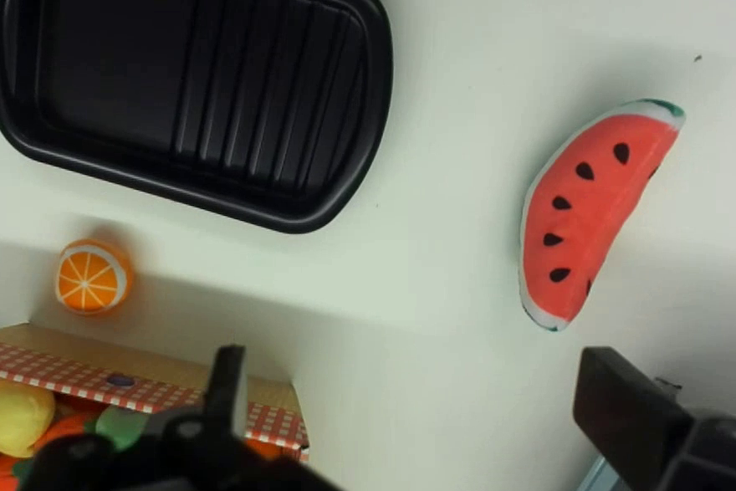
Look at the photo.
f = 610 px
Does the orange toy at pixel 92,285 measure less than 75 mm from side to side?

yes

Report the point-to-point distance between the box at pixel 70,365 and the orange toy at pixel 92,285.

about 56 mm

